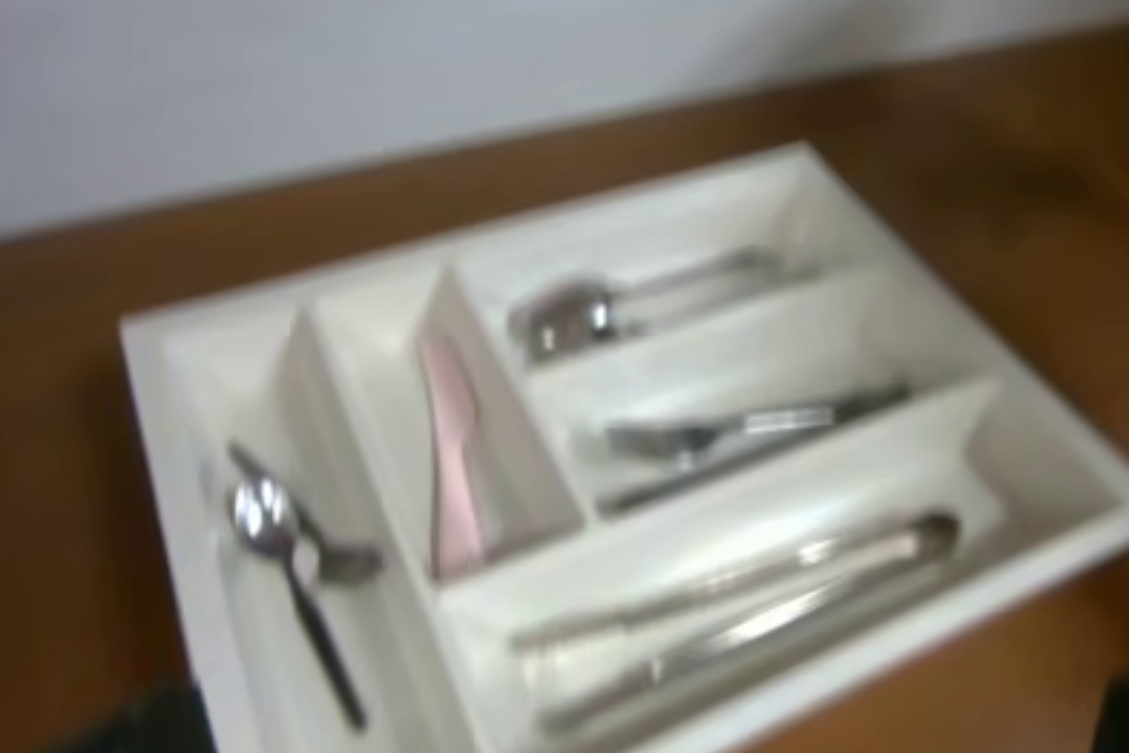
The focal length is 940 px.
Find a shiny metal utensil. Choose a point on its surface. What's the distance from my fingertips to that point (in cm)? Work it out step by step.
Where the fingertips would meet: pixel (650, 725), depth ≈ 9.5 cm
Shiny metal utensil: pixel (788, 613), depth ≈ 45.2 cm
Ahead = object depth - fingertip depth = 45.2 - 9.5 = 35.7 cm
Right of the fingertips ≈ 6.3 cm
Down from the fingertips ≈ 7.2 cm
Total distance = sqrt(ahead^2 + right^2 + down^2) = sqrt(35.7^2 + 6.3^2 + 7.2^2) = 37.0 cm
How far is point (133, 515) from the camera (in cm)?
46.5
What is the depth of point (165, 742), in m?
0.09
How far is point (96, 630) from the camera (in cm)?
42.3
